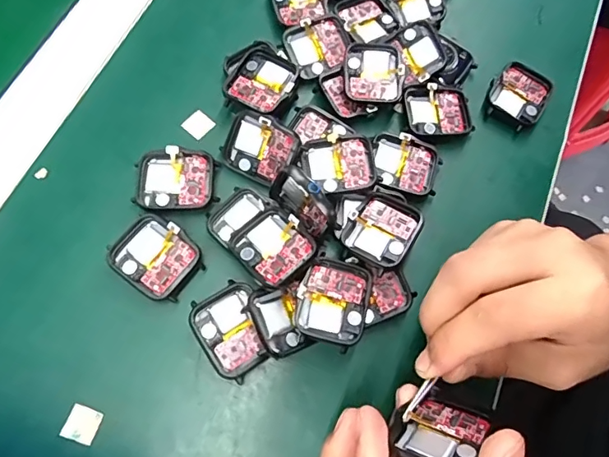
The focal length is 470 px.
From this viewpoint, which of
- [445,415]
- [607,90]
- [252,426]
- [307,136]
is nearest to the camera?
[445,415]

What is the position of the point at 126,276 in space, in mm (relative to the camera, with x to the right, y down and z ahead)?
(-96, 26, 261)

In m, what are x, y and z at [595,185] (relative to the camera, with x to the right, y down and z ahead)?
(0.703, -0.104, 1.091)

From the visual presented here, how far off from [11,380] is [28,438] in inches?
1.18

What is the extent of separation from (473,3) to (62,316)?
338mm

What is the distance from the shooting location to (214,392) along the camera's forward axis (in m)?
0.255

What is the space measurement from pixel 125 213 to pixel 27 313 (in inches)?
2.81

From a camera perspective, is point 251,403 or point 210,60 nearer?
point 251,403

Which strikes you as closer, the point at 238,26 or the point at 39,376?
the point at 39,376

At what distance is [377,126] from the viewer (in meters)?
0.299

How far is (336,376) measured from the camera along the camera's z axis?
25.8 cm

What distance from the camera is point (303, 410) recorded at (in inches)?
9.94

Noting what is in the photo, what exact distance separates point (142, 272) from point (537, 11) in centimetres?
32.8

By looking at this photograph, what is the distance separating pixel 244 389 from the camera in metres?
0.256

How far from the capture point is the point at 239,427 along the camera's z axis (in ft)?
0.823

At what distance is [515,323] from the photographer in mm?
195

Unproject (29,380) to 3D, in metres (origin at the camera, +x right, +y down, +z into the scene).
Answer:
(-0.140, 0.077, 0.252)

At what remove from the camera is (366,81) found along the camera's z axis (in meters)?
0.293

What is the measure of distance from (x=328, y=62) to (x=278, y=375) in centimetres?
20.0

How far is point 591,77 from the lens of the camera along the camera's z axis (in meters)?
0.855

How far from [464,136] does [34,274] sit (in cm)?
26.7

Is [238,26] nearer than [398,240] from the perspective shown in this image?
No

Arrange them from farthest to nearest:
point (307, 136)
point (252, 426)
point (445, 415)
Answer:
point (307, 136) → point (252, 426) → point (445, 415)
